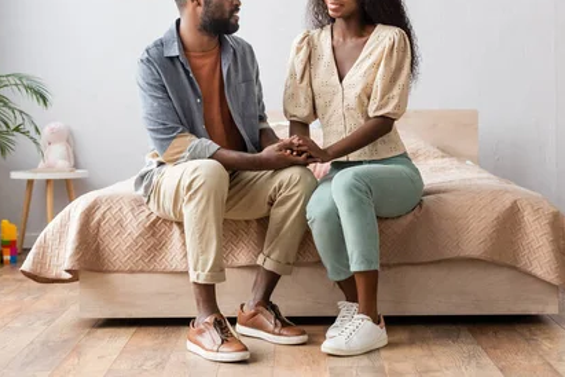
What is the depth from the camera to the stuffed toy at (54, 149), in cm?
449.2
